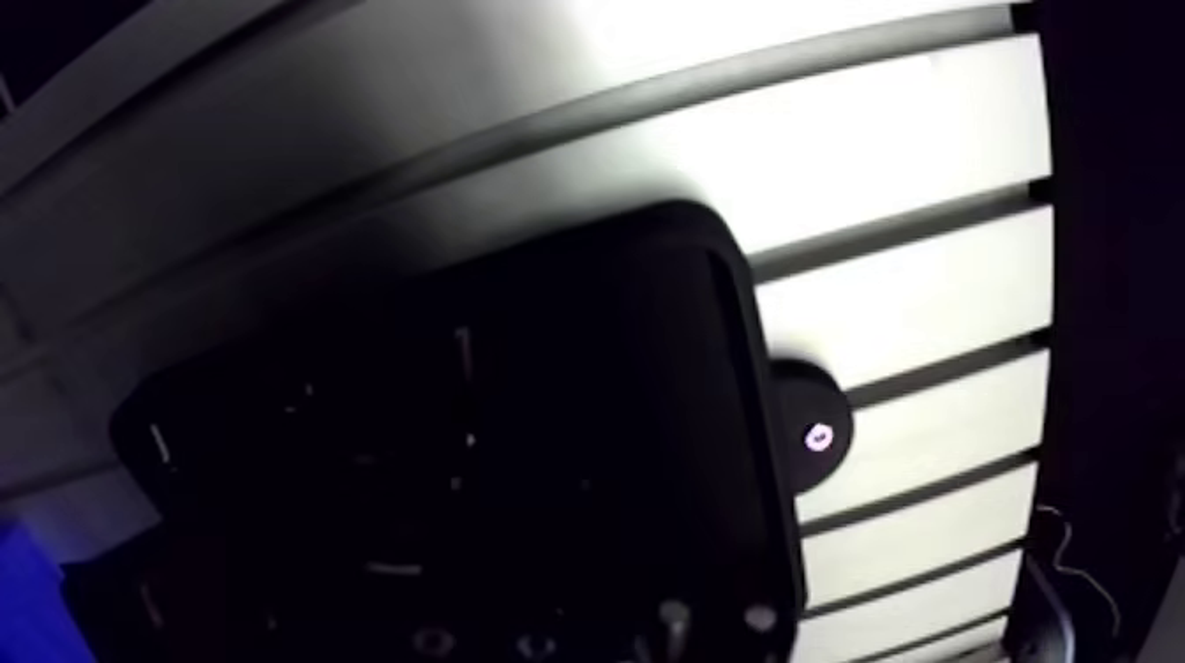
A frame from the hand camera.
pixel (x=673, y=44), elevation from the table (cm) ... 0.0
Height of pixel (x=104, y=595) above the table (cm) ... 10.1
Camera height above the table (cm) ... 15.8
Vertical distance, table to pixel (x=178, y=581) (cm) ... 9.2
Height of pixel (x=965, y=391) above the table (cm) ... 0.0
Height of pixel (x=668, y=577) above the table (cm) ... 8.2
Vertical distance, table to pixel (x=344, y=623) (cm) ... 9.6
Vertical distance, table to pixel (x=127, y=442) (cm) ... 1.8
